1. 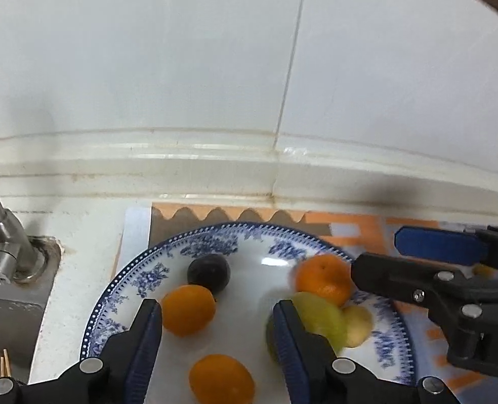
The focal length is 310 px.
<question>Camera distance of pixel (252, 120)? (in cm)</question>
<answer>26.3</answer>
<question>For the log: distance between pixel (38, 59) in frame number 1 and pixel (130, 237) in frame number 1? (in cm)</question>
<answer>17.2</answer>
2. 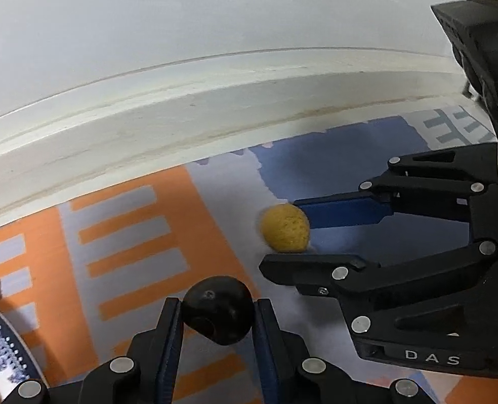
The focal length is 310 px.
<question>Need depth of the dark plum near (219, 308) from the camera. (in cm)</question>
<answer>11.1</answer>
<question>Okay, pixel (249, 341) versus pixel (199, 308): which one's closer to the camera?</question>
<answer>pixel (199, 308)</answer>
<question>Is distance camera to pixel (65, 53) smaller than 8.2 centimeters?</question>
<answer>No.</answer>
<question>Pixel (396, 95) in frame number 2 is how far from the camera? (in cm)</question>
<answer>33.3</answer>
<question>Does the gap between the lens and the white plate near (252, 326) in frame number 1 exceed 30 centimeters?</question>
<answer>No.</answer>
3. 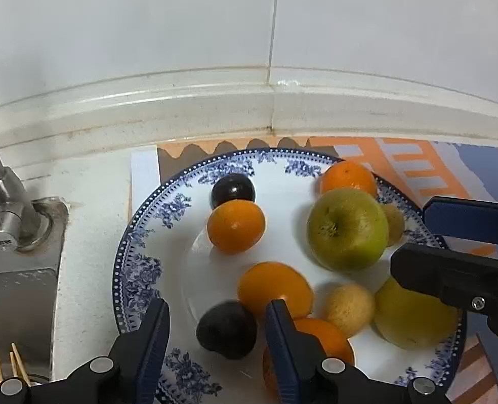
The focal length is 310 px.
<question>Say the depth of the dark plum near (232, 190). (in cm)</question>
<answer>19.8</answer>
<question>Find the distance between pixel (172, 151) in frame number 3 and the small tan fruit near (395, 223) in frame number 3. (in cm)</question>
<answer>17.8</answer>
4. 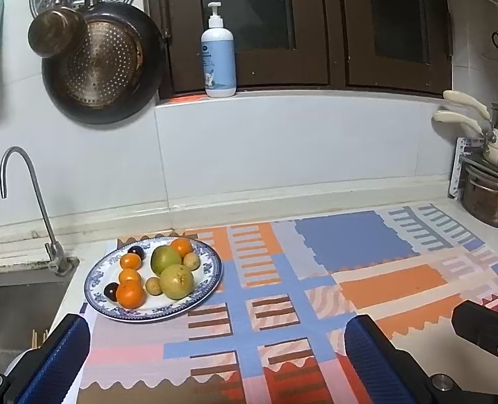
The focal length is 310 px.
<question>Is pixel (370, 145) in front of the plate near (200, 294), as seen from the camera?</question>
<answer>No.</answer>
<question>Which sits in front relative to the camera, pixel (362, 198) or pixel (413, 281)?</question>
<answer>pixel (413, 281)</answer>
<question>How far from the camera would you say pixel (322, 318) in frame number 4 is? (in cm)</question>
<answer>37.7</answer>
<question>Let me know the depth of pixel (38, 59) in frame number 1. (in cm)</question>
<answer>19.1</answer>
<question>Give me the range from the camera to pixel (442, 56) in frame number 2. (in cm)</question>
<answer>36.3</answer>
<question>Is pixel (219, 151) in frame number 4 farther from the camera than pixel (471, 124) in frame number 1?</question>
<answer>Yes.</answer>
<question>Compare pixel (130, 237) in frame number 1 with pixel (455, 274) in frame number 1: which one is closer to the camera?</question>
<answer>pixel (455, 274) in frame number 1</answer>
